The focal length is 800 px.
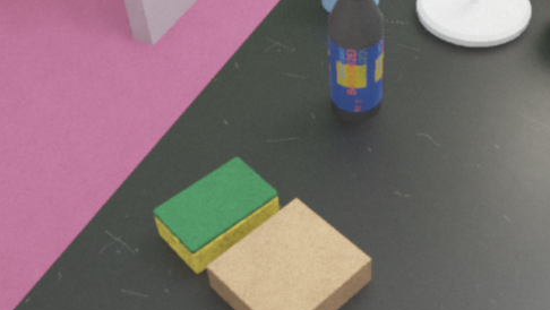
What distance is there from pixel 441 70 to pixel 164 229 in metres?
0.36

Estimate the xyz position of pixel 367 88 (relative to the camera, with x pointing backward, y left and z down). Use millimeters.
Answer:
(-816, -94, -68)

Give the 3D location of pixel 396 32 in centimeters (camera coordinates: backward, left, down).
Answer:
(-94.4, -14.5, -14.6)

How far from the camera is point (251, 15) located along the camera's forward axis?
2.41m

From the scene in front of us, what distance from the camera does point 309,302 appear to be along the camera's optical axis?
0.67 meters

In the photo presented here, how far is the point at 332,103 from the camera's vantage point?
857 mm

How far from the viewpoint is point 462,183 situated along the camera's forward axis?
78.1 cm

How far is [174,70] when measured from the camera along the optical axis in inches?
89.32

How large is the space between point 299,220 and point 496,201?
19.5 centimetres

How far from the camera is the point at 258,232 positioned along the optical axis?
0.72 m

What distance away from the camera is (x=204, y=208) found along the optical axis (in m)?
0.74

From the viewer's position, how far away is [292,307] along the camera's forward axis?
66.8 centimetres

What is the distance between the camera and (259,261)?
2.299 ft

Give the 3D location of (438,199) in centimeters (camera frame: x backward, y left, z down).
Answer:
(-77.1, -15.8, 4.4)

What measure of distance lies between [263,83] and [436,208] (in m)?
0.25
